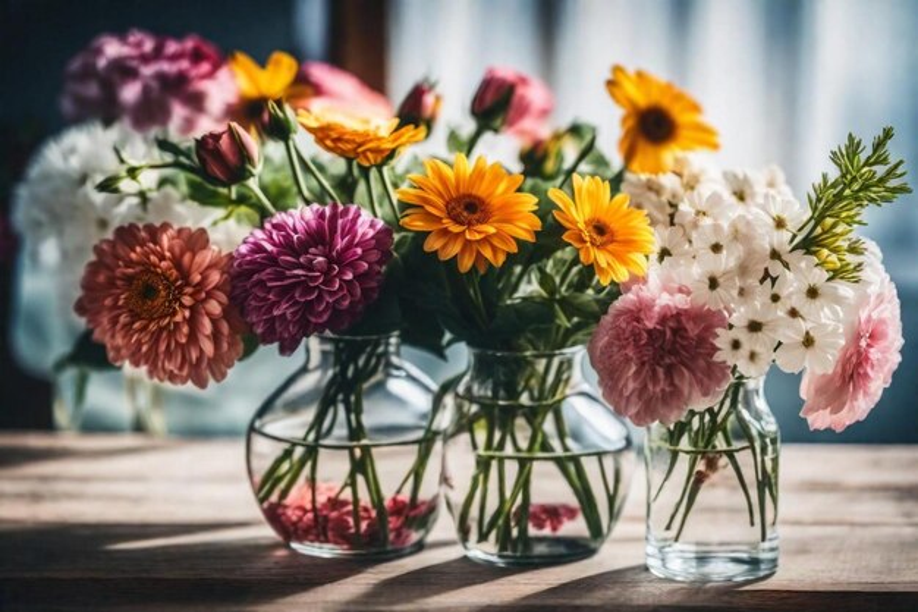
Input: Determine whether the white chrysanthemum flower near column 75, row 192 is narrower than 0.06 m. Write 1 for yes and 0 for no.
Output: 0
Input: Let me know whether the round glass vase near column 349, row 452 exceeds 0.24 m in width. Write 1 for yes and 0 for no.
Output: 0
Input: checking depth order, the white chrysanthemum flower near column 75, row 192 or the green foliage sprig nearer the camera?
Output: green foliage sprig
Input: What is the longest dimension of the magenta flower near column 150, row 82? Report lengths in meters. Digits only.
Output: 0.12
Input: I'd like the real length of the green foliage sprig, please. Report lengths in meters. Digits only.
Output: 0.08
